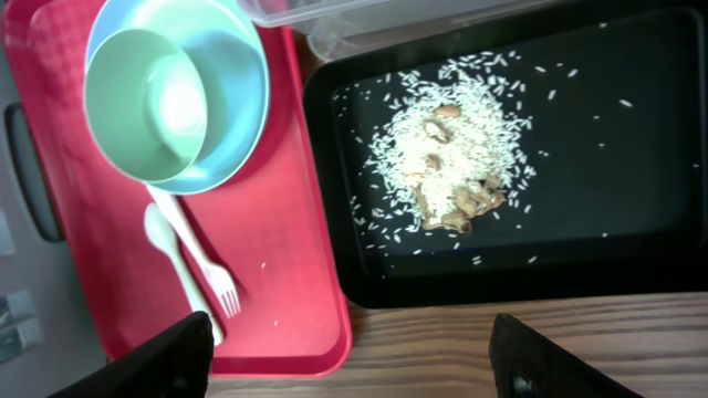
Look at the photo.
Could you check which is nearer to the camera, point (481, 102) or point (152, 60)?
point (481, 102)

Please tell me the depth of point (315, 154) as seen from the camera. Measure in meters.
around 0.267 m

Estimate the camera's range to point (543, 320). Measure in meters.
around 0.285 m

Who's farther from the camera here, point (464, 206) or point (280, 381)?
point (280, 381)

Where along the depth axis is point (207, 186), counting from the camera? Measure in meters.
around 0.317 m

